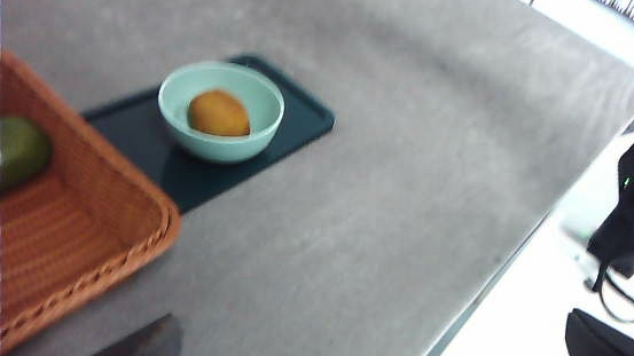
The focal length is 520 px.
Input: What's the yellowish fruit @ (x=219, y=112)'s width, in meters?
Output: 0.059
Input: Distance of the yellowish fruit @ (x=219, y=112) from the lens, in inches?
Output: 20.9
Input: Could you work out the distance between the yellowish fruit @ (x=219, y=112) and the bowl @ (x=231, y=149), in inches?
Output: 1.7
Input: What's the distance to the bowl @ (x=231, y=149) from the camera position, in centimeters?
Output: 51.9
